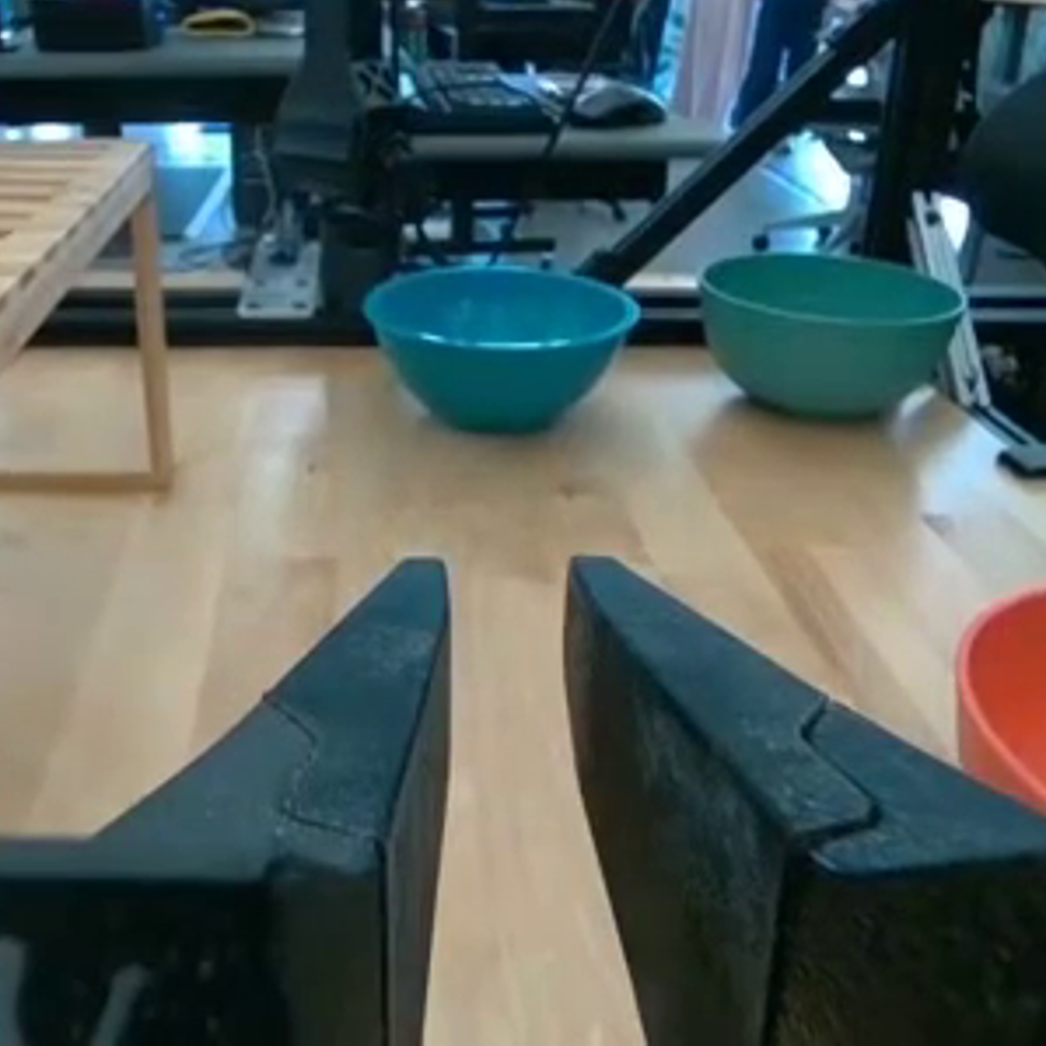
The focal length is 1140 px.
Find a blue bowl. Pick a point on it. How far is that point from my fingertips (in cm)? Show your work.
Where the fingertips would meet: at (516, 625), depth ~ 11.0 cm
Blue bowl: at (523, 369), depth ~ 58.3 cm
Ahead = object depth - fingertip depth = 58.3 - 11.0 = 47.3 cm
Right of the fingertips ~ 4.7 cm
Down from the fingertips ~ -4.9 cm
Distance = sqrt(ahead**2 + right**2 + down**2) = sqrt(47.3**2 + 4.7**2 + (-4.9)**2) = 47.8 cm
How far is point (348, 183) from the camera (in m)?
0.731
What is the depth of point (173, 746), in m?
0.381
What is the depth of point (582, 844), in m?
0.341
